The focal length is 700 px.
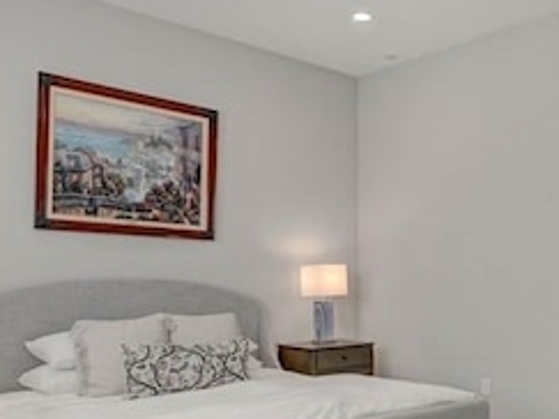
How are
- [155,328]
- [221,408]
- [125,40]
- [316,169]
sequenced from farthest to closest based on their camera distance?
[316,169] > [125,40] > [155,328] > [221,408]

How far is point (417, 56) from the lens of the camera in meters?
5.39

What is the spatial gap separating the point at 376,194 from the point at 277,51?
134cm

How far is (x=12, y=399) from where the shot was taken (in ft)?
12.0

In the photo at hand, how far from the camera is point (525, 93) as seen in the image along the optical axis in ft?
15.0

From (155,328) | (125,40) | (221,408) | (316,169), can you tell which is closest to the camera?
(221,408)

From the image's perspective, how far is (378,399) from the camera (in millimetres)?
3145

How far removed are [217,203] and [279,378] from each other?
152cm

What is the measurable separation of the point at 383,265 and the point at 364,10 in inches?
80.0

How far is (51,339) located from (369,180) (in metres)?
2.81

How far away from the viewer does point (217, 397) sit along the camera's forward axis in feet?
10.8

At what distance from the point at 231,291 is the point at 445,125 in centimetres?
198

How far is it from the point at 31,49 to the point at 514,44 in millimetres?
3021

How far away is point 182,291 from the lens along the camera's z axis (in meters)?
4.79

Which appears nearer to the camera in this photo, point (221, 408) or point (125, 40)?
point (221, 408)

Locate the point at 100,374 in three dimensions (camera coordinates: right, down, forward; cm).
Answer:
(-89, 85, 368)

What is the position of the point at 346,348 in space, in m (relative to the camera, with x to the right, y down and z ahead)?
(0.51, 1.03, 5.06)

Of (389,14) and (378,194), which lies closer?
(389,14)

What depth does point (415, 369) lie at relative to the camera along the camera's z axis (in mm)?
5210

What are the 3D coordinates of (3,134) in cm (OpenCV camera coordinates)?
(-152, -40, 429)

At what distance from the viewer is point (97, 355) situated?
374cm

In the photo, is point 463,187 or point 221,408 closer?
point 221,408

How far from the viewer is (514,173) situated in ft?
15.1
